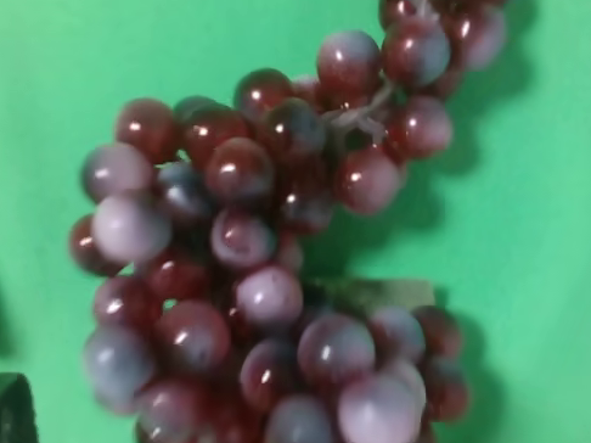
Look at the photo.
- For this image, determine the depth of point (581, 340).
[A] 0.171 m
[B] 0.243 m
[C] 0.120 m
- [B]
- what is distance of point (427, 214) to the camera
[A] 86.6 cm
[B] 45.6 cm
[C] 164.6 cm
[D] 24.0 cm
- [D]
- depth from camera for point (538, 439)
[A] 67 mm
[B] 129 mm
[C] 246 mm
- [C]
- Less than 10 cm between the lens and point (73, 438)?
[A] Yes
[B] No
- [B]
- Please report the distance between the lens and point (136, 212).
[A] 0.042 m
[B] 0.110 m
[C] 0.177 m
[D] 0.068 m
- [C]
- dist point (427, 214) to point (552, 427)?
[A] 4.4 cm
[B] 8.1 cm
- [B]
